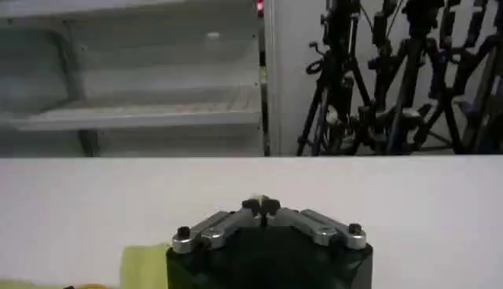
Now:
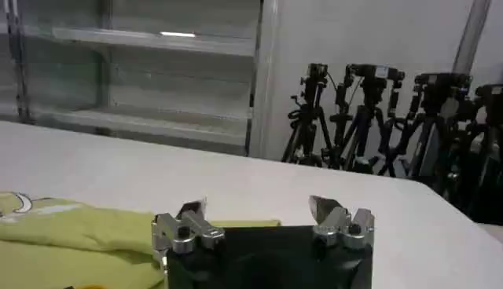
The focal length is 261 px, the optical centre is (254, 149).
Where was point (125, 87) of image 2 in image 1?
[99, 71]
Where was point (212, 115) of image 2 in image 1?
[211, 87]
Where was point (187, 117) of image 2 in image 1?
[181, 95]
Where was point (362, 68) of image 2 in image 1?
out of view
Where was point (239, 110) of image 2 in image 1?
[246, 73]
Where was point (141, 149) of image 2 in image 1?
[107, 175]
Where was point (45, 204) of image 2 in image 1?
out of view
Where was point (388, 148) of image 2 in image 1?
[444, 91]
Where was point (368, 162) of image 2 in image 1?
[418, 113]
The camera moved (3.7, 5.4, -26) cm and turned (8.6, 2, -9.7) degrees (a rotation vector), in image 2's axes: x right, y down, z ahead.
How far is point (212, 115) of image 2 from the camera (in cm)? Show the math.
In image 1: (211, 87)
Lens distortion: small
Corrected for the turn = (211, 87) rotated by (-8.6, -2, 9.7) degrees = (210, 120)
Parallax in y = 120 − 115 = 5 px, too small to triangulate
Depth ≈ 146.1 cm
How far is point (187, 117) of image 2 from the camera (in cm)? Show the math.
In image 1: (181, 95)
Lens distortion: small
Corrected for the turn = (181, 95) rotated by (-8.6, -2, 9.7) degrees = (180, 122)
Parallax in x = 180 − 187 = -7 px, too small to triangulate
Depth ≈ 138.0 cm
